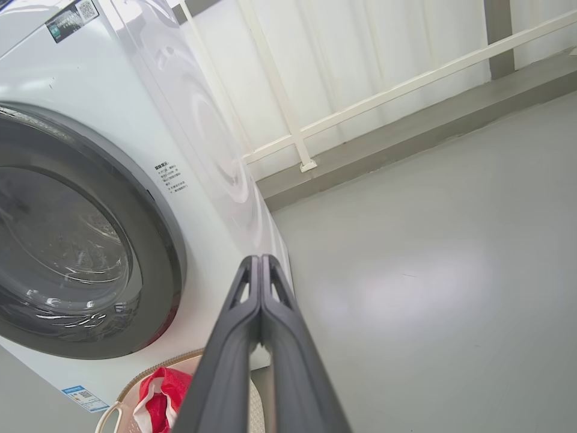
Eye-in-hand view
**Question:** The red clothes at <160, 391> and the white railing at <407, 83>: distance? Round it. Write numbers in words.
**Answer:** one hundred twenty-eight centimetres

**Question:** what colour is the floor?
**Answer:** The floor is grey.

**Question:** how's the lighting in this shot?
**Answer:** Bright, with a soft glare on the floor.

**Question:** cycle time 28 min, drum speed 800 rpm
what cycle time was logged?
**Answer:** The logged cycle time is 28 min.

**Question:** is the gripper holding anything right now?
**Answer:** No, the jaws look closed with nothing held between them.

